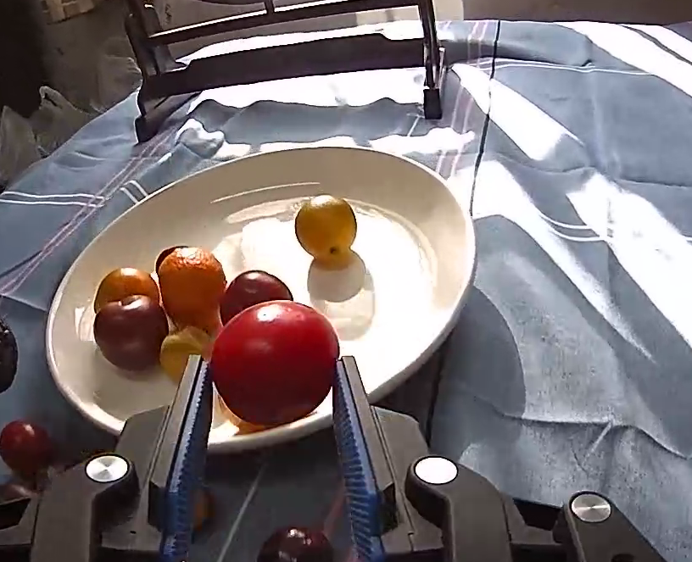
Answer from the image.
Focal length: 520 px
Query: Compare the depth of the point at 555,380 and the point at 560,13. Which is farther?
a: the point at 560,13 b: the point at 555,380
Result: a: the point at 560,13
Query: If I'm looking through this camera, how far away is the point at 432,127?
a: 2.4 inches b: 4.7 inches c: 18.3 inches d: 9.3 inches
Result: c: 18.3 inches
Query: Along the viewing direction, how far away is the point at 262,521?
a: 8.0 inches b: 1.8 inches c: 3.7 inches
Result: a: 8.0 inches
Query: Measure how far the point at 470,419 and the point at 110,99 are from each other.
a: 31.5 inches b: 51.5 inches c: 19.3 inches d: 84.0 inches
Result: b: 51.5 inches
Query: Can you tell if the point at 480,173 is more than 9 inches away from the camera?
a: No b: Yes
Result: b: Yes
